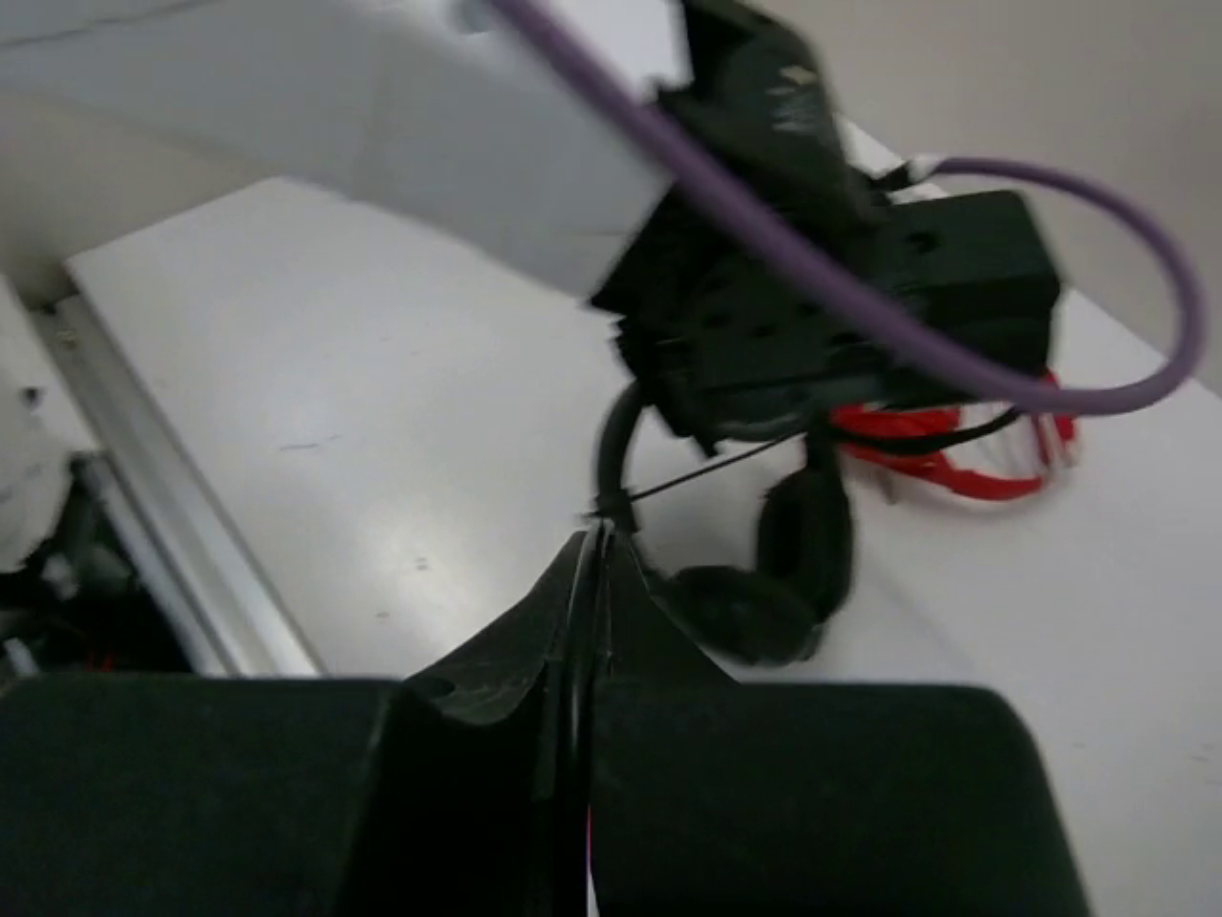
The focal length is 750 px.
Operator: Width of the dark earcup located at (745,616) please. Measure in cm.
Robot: Around 5.0 cm.
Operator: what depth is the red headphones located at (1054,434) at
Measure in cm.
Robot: Around 56.2 cm.
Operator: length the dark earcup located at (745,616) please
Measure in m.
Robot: Around 0.092 m.
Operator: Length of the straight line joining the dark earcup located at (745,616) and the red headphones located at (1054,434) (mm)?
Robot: Around 316 mm.
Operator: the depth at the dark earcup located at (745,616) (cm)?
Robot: Around 41.2 cm.
